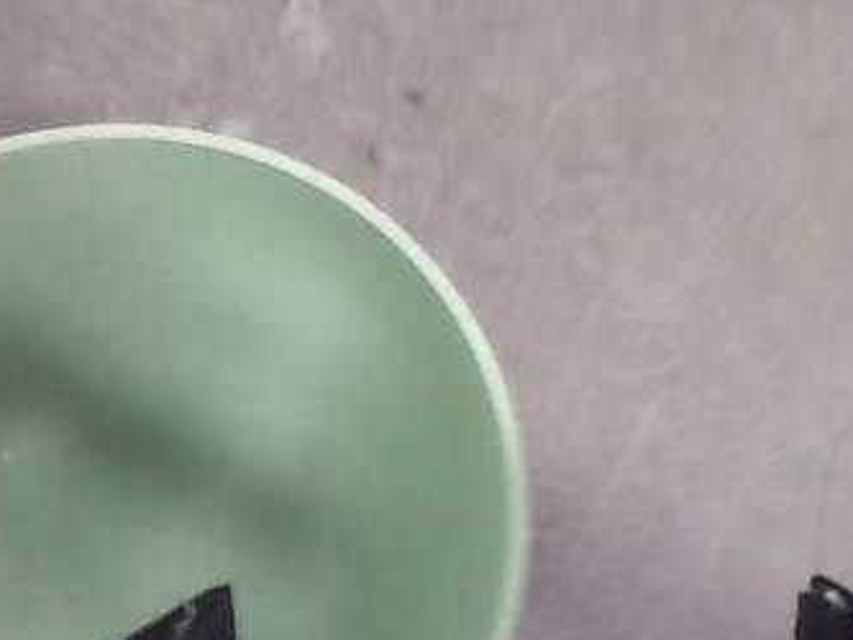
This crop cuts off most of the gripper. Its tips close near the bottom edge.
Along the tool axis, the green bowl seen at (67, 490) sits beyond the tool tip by 15.1 cm.
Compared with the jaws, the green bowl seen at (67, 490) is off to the left.
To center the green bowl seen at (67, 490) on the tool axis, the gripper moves 11.3 cm to the left and 5.6 cm down.
